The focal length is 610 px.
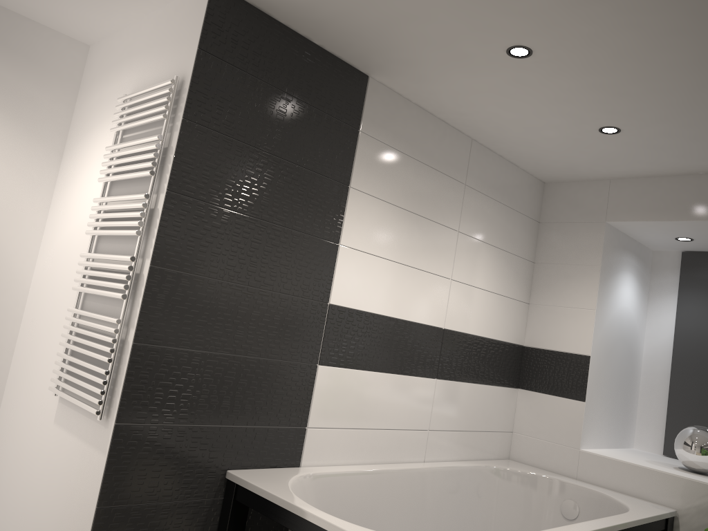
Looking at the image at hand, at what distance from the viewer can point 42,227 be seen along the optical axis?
3.06m

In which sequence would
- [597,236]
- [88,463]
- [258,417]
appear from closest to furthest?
[88,463]
[258,417]
[597,236]

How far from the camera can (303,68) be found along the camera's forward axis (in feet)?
8.81

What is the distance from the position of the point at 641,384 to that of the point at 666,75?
8.38ft

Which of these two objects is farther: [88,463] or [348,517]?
[348,517]

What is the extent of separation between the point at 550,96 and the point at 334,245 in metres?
1.23

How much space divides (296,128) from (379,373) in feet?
4.17

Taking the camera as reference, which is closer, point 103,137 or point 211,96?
point 211,96

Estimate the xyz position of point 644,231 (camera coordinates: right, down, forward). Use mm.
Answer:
(1865, -86, 3931)

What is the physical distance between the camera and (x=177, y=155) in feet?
7.44

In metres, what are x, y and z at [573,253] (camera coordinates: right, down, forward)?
(1.42, 0.05, 3.95)

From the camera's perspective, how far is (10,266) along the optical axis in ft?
9.71

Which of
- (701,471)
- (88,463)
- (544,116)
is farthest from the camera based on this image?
(701,471)

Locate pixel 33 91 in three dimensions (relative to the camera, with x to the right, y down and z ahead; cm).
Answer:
(-158, -76, 302)

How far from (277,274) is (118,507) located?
105cm

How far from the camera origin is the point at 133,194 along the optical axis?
7.60 ft

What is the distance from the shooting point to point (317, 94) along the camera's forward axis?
9.01 ft

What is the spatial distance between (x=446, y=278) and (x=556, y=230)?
1.08m

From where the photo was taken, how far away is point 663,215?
11.9ft

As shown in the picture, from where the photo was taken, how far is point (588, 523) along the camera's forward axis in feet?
8.51

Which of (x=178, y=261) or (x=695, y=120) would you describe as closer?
(x=178, y=261)

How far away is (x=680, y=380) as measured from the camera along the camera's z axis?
410cm

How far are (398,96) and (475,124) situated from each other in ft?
1.69
